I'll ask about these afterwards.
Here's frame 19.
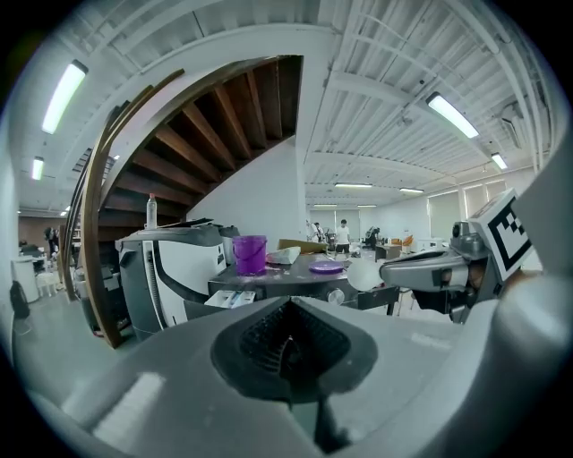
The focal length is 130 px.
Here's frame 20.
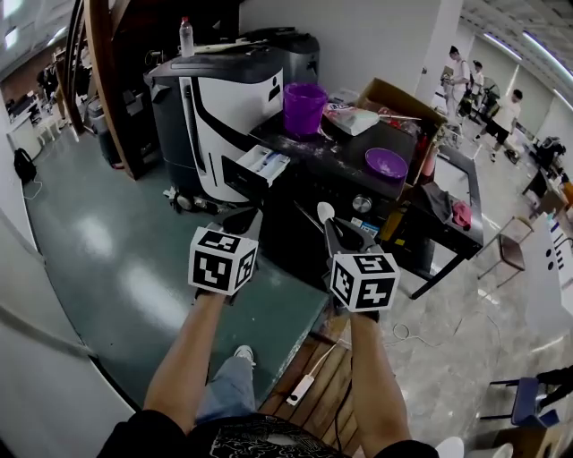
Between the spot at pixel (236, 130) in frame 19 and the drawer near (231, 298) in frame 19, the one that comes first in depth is the drawer near (231, 298) in frame 19.
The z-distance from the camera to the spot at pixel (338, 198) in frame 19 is 4.25 m.
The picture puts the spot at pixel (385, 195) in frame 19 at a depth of 4.20 m.
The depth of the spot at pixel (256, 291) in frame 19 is 0.46 m.
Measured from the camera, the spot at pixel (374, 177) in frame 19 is 3.45 m away.
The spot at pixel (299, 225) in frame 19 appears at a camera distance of 1.92 m.
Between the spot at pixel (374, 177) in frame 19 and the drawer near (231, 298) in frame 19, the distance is 4.48 m.
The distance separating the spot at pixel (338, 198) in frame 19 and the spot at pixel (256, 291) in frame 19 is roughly 4.40 m.
